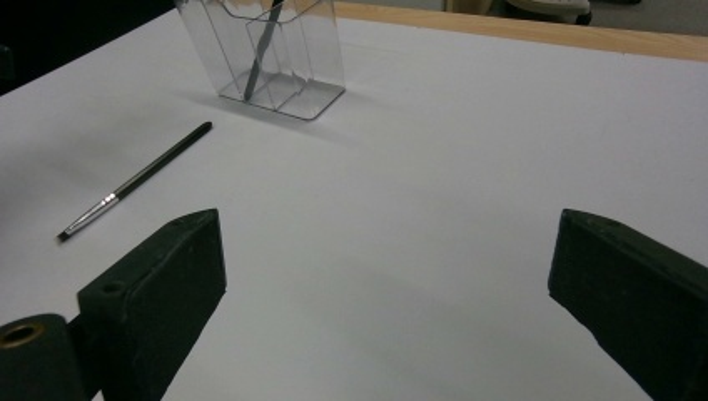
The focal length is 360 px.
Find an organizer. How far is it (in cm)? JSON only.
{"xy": [266, 44], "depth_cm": 27.6}
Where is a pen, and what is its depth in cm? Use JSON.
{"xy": [134, 182], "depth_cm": 28.7}
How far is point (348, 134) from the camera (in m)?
0.30
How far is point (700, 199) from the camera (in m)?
0.21
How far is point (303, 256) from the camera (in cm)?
22.3
